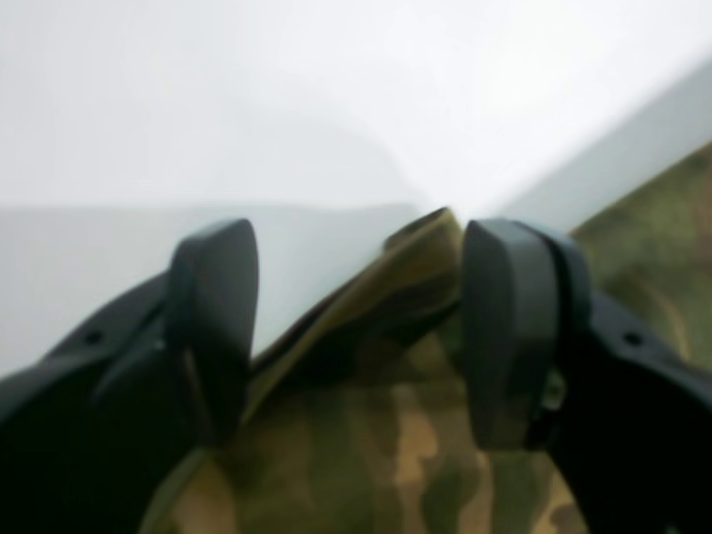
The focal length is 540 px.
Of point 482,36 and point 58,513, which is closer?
point 58,513

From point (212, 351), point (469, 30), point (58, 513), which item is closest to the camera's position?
point (58, 513)

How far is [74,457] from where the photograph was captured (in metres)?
0.068

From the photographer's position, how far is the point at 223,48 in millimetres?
132

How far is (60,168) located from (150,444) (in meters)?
0.085

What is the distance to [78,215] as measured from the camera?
0.137 m

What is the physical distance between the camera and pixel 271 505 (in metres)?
0.135

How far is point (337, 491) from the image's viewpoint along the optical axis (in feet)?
0.436

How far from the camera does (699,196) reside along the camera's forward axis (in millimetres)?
129

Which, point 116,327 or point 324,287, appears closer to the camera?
point 116,327

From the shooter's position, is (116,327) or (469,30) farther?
(469,30)

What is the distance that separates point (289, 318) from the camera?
0.141m

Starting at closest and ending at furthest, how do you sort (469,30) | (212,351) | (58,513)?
(58,513) → (212,351) → (469,30)

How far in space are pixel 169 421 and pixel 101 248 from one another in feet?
0.230

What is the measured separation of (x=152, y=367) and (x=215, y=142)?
7.2 centimetres

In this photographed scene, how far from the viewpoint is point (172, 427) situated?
0.087 m

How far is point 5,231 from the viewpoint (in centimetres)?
13.8

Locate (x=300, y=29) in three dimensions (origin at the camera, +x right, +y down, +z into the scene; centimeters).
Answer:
(-1.3, -5.7, 13.1)

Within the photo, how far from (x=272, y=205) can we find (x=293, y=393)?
4.7cm

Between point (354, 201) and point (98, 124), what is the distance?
0.065 metres

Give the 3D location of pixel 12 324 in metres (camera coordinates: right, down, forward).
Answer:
(-0.089, 0.015, 0.141)

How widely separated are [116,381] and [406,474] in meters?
0.083

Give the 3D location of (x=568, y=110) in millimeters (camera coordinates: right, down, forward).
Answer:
(53, -39, 134)
